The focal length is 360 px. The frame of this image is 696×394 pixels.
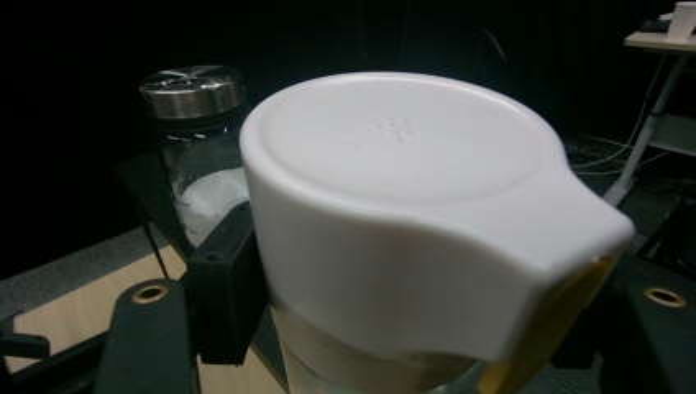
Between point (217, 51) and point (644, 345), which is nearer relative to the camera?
point (644, 345)

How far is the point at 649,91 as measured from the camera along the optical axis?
63.60 inches

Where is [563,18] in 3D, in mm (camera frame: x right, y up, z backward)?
(1073, 885, -1745)

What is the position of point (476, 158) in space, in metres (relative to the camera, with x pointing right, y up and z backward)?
(0.026, 0.008, -0.072)

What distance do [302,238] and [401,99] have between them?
4.6 centimetres

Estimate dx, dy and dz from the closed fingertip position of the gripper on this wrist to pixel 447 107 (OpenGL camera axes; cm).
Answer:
(1.6, 3.1, 2.5)

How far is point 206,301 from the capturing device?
74mm

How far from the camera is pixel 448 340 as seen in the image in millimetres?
68

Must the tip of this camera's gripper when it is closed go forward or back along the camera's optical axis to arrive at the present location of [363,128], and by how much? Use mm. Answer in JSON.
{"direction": "back", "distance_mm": 32}

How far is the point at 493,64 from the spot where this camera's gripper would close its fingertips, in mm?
2100

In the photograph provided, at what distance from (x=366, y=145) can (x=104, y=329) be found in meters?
0.467

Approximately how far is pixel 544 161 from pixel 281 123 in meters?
0.056

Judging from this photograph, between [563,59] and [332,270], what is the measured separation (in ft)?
7.225

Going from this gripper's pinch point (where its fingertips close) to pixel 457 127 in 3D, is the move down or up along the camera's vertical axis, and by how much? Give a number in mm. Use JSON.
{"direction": "up", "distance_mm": 24}

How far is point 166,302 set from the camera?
0.066 metres

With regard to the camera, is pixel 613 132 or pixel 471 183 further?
pixel 613 132

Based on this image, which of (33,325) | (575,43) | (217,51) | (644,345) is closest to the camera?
(644,345)

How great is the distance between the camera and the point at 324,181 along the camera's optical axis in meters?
0.065

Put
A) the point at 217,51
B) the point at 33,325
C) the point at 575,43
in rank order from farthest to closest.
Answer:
the point at 575,43 > the point at 217,51 > the point at 33,325

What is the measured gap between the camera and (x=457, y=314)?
2.52 inches

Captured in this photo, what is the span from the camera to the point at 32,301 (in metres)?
1.196

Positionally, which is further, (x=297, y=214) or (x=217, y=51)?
(x=217, y=51)

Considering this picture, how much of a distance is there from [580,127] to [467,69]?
27.52 inches

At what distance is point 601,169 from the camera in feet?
5.660

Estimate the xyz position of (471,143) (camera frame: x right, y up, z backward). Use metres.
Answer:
(0.027, 0.012, -0.076)

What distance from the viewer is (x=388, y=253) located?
0.201ft

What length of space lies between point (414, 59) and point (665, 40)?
0.922 metres
